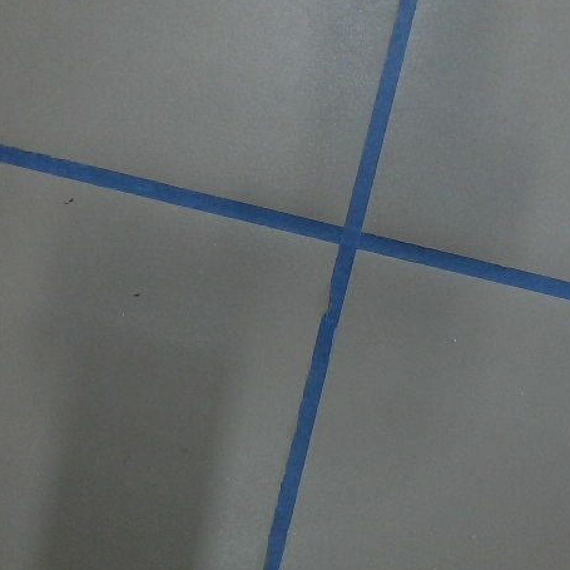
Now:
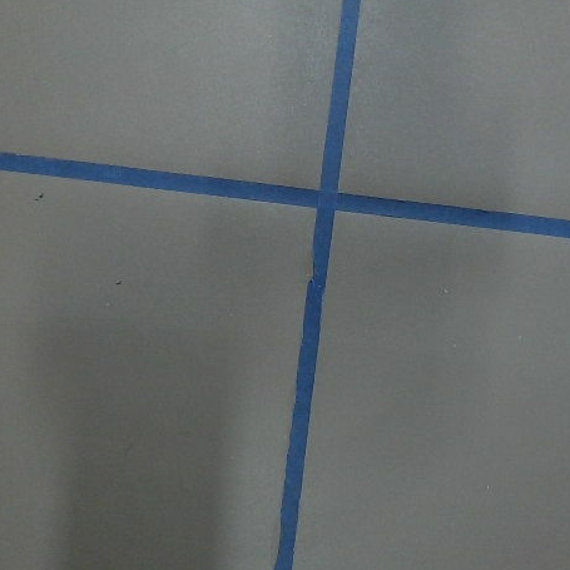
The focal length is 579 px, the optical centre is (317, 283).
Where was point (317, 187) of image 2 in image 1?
[342, 224]
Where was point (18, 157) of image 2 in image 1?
[52, 159]
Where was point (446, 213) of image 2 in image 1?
[464, 264]
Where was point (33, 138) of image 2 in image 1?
[69, 143]
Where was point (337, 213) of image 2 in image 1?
[358, 252]
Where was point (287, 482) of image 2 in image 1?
[278, 509]
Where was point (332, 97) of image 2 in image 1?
[367, 137]
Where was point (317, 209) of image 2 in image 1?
[339, 246]
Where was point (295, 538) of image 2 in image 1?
[278, 564]
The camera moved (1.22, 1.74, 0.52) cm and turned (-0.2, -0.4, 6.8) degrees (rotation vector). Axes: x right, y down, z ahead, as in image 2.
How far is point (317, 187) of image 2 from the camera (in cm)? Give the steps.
In image 1: (342, 224)
Lens distortion: small
Without the rotation = (342, 224) rotated by (0.2, 0.4, -6.8) degrees = (339, 219)
Disparity in y = 219 - 187 = 32 px
Pixels from centre = 219 - 283 = -64 px
Depth = (focal length * move down - pixels from centre * move ahead) / disparity = (579 * 1.74 - (-64) * 0.52) / 32 = (1007.46 - (-33.28)) / 32 = 1040.74 / 32 = 32.5 cm
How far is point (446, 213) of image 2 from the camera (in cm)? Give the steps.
In image 1: (464, 264)
Lens distortion: small
Without the rotation = (464, 264) rotated by (0.2, 0.4, -6.8) degrees = (465, 244)
Disparity in y = 244 - 213 = 31 px
Pixels from centre = 244 - 283 = -39 px
Depth = (focal length * move down - pixels from centre * move ahead) / disparity = (579 * 1.74 - (-39) * 0.52) / 31 = (1007.46 - (-20.28)) / 31 = 1027.74 / 31 = 33.2 cm
